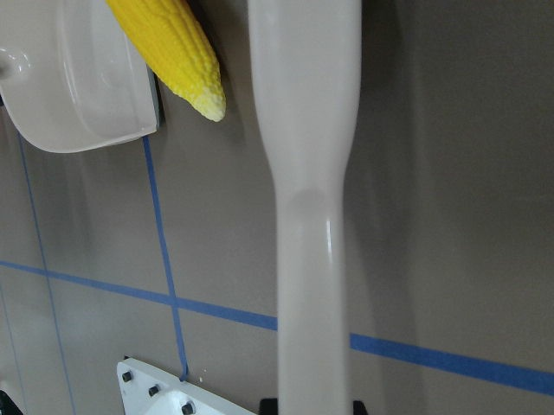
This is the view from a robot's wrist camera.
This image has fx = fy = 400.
depth at point x=316, y=76	13.1 cm.
viewer distance to point x=471, y=339	18.7 cm.
point x=487, y=351 distance to camera	18.3 cm.
camera range gap point x=108, y=347 over point x=483, y=227	34.2 cm.
farther item, point x=225, y=391 vs point x=32, y=109	Point x=32, y=109.
